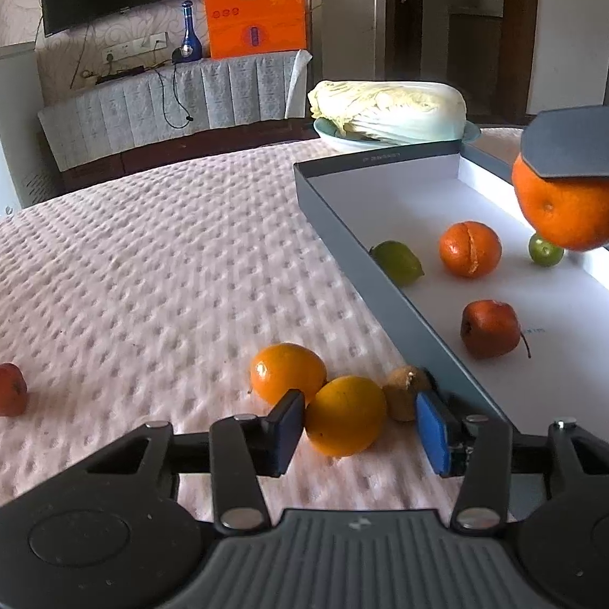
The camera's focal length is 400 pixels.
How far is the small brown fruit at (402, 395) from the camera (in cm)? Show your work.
Real size: about 2.5 cm
Endpoints: (391, 417), (417, 368)
Apparent size = sqrt((417 - 391)^2 + (417 - 368)^2) = 55 px
Depth = focal length * real size / apparent size = 400 * 2.5 / 55 = 18.2 cm
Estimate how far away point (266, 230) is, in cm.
31.6
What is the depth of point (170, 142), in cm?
146.9
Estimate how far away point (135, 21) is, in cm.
134.6
